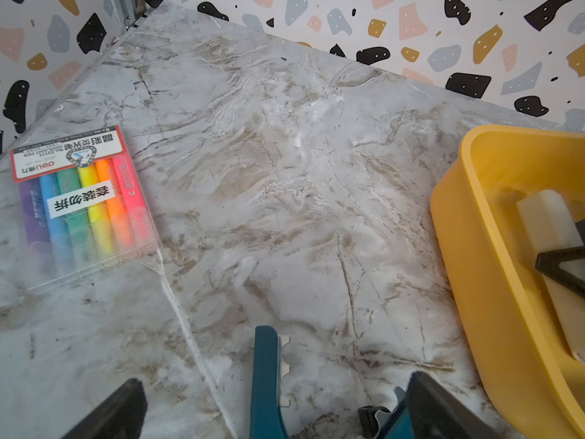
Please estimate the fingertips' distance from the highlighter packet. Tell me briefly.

The fingertips are 216 mm from the highlighter packet.

